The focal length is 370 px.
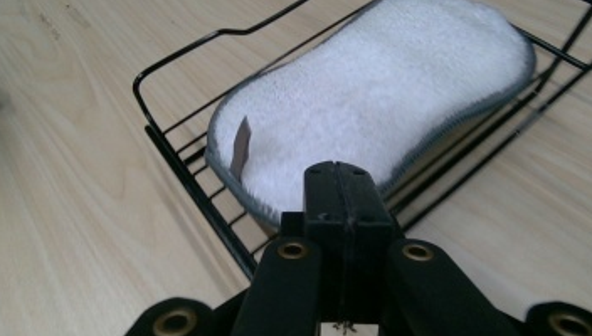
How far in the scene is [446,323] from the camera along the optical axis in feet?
0.172

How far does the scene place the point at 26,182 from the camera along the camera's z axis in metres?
0.234

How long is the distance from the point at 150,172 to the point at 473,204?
0.186m

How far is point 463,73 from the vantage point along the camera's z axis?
16.9cm

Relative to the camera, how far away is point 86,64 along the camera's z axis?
0.288 meters

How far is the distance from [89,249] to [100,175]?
1.93 inches

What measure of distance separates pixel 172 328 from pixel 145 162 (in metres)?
0.191

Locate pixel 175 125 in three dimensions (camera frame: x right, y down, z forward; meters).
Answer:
(-0.079, -0.028, 0.241)

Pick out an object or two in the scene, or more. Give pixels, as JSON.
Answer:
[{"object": "wire rack", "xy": [185, 182]}, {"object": "sponge", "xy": [379, 89]}]

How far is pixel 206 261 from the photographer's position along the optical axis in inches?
7.54

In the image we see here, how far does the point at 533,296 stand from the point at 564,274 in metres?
0.019

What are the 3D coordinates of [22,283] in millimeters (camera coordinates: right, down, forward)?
(-148, 63, 198)

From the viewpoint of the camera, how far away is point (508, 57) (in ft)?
0.564

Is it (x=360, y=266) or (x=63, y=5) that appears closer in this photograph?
(x=360, y=266)

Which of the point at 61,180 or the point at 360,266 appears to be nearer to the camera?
the point at 360,266

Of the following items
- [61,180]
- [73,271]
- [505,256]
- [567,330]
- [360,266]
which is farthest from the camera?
[61,180]

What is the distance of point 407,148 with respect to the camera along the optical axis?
153mm

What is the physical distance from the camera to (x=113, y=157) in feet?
0.771
